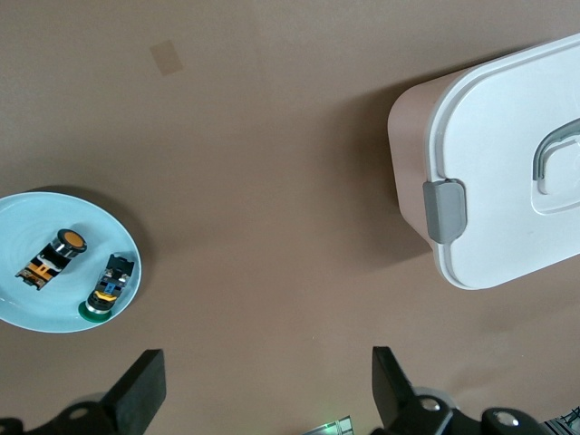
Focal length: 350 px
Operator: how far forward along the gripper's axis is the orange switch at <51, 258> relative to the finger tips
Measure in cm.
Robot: Roughly 22 cm.
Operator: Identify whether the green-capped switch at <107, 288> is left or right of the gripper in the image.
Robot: The green-capped switch at <107, 288>? left.
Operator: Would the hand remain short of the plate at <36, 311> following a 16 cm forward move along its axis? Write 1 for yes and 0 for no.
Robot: 1
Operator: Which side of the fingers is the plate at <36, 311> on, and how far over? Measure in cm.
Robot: I'd say 31 cm left.
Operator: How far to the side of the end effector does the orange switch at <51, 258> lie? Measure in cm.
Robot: Something like 25 cm left.
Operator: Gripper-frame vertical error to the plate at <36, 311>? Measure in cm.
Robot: In the gripper's own frame, the vertical correction needed to align with the plate at <36, 311> is 7 cm down.
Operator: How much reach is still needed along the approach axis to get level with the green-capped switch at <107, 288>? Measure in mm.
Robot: Approximately 243 mm.
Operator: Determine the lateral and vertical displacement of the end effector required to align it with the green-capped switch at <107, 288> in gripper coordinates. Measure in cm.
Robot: The gripper should go 21 cm left and 4 cm down.
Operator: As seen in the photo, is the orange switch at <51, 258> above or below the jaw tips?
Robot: In the photo, the orange switch at <51, 258> is above the jaw tips.
